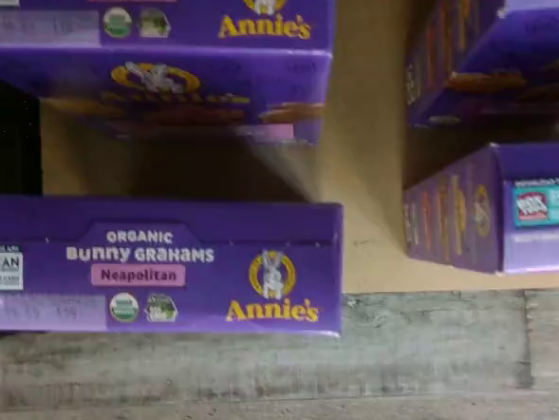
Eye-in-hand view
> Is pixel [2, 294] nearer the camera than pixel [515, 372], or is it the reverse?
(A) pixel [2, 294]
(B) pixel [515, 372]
(A)
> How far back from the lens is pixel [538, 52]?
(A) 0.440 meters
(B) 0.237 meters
(B)
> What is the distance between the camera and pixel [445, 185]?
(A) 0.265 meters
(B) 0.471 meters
(A)
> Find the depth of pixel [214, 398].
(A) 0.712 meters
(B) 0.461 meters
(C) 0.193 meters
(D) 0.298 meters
(B)
